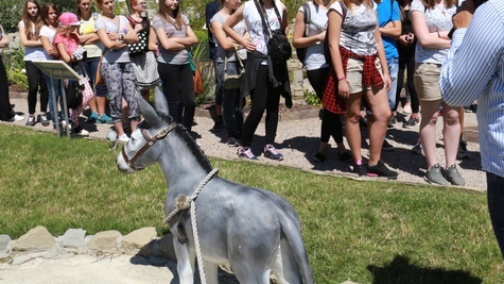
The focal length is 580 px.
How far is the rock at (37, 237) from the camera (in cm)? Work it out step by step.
Opposite edges: (12, 244), (56, 239)
True span ≈ 35.8 cm
Span in the image = sqrt((56 - 12)^2 + (244 - 239)^2) = 44 px
Distance from the camera = focal length * true span / span in the image = 580 * 35.8 / 44 = 471.9 cm
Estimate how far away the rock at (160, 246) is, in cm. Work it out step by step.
Opposite edges: (139, 253), (175, 254)
True span ≈ 27.5 cm
Span in the image = sqrt((175 - 139)^2 + (254 - 253)^2) = 36 px
Distance from the camera = focal length * true span / span in the image = 580 * 27.5 / 36 = 443.1 cm
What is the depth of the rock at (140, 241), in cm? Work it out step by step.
Opposite edges: (121, 249), (156, 230)
True span ≈ 30.9 cm
Span in the image = sqrt((156 - 121)^2 + (249 - 230)^2) = 40 px
Distance from the camera = focal length * true span / span in the image = 580 * 30.9 / 40 = 448.1 cm
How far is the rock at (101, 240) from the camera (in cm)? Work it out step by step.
Opposite edges: (85, 242), (121, 241)
True span ≈ 27.9 cm
Span in the image = sqrt((121 - 85)^2 + (242 - 241)^2) = 36 px
Distance from the camera = focal length * true span / span in the image = 580 * 27.9 / 36 = 449.5 cm
